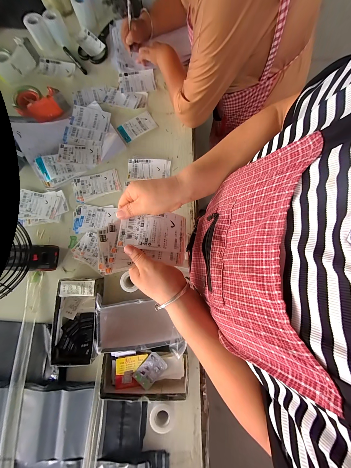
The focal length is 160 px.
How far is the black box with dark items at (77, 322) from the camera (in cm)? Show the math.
Edges: (82, 278), (71, 366)
Actual span across the line of sight ≈ 24.4 cm
Span in the image = √((82 − 71)² + (366 − 278)²) = 89 px
Depth = focal length × actual span ÷ span in the image = 160 × 24.4 ÷ 89 = 43.9 cm
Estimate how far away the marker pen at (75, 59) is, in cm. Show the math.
Edges: (63, 47), (87, 74)
Actual span across the line of sight ≈ 14.3 cm
Span in the image = √((87 − 63)² + (74 − 47)²) = 36 px
Depth = focal length × actual span ÷ span in the image = 160 × 14.3 ÷ 36 = 63.6 cm
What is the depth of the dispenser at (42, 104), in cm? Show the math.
Edges: (13, 105), (70, 105)
Actual span across the line of sight ≈ 19.6 cm
Span in the image = 70 − 13 = 57 px
Depth = focal length × actual span ÷ span in the image = 160 × 19.6 ÷ 57 = 55.0 cm
